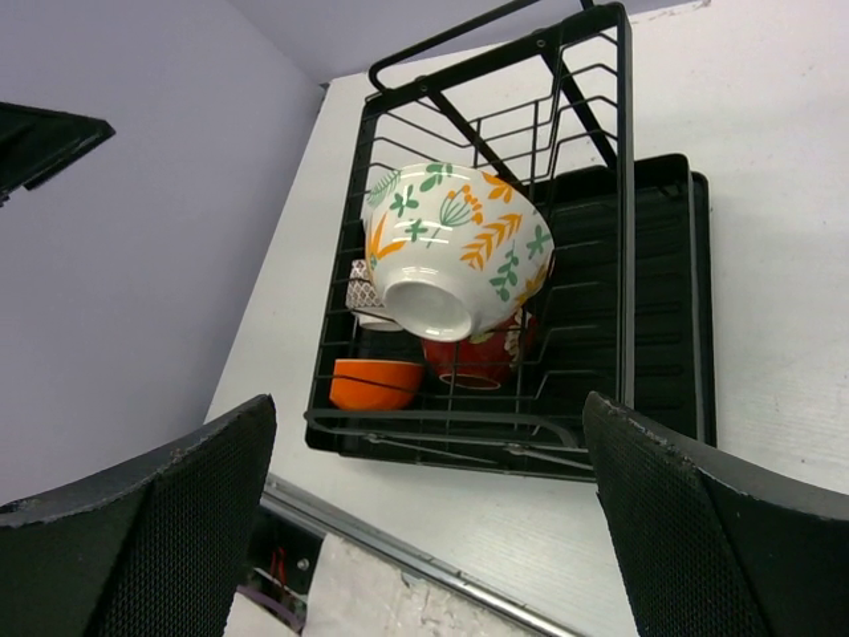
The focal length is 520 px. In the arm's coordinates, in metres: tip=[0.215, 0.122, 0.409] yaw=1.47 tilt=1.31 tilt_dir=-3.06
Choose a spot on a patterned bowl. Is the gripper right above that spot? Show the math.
Patterned bowl: at (458, 246)
Going straight down, the gripper lands at: (566, 441)
Offset right in the picture ≈ -0.037 m
Offset up in the picture ≈ 0.097 m
Picture right, in the arm's axes = (cos(yaw), sin(yaw)) = (cos(1.47), sin(1.47)) = (0.101, 0.995)
Picture up, in the arm's axes = (-sin(yaw), cos(yaw)) = (-0.995, 0.101)
Move = offset right * picture right + offset up * picture up = -0.037 * (0.101, 0.995) + 0.097 * (-0.995, 0.101) = (-0.100, -0.027) m
Target = tip + move = (0.215, 0.122) + (-0.100, -0.027) = (0.115, 0.095) m
Length of the move = sqrt((-0.100)^2 + (-0.027)^2) = 0.104 m
Lined up (within 0.02 m)? 0.104 >= 0.02, so no
